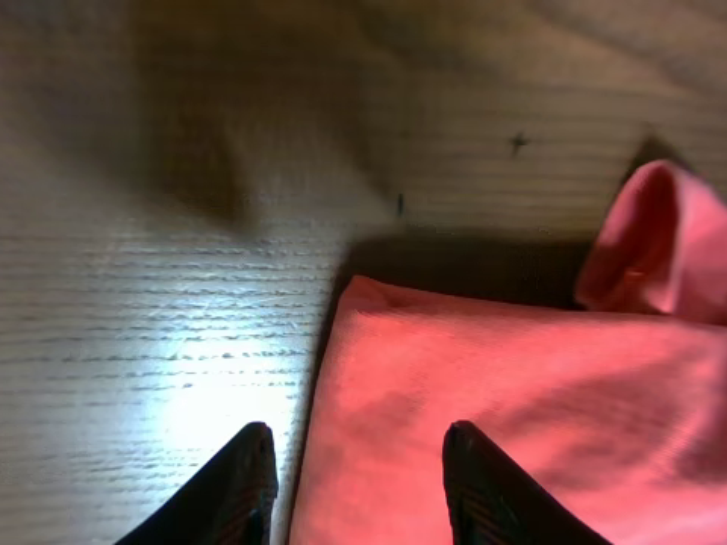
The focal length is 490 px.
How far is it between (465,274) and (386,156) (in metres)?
0.044

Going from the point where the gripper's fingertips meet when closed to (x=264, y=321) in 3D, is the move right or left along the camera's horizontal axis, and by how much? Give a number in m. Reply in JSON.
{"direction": "left", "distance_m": 0.027}

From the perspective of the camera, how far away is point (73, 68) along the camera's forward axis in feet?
0.356

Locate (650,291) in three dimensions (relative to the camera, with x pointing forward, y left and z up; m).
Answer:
(0.144, -0.085, -0.006)

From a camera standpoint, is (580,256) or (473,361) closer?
(473,361)

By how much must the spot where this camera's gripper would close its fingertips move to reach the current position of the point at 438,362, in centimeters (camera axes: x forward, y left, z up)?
(3.8, -2.2, 0.9)

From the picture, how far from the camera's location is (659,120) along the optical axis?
151mm

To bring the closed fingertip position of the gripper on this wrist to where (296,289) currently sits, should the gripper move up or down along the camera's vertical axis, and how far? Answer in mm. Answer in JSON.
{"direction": "up", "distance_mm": 29}

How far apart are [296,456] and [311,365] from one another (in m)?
0.033

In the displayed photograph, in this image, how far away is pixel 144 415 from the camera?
0.457ft

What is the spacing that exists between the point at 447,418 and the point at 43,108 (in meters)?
0.126

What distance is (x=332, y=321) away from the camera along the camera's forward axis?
145mm

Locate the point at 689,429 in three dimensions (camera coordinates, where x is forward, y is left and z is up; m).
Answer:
(0.141, -0.094, -0.045)

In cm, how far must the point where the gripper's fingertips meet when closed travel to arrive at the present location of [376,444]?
4.7

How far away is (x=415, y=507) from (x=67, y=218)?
12.2 cm

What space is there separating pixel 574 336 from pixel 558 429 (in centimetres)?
2.7

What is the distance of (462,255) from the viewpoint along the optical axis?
149 mm

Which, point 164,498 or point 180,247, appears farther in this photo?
point 164,498

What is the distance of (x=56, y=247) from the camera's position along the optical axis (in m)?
0.120

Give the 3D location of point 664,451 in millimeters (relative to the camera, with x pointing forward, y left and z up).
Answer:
(140, -86, -51)

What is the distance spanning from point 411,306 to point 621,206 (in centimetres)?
7.9

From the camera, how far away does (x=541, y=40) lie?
133 mm

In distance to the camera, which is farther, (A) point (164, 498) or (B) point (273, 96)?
(A) point (164, 498)

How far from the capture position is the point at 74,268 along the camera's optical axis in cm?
12.2

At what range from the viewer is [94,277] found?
124 mm
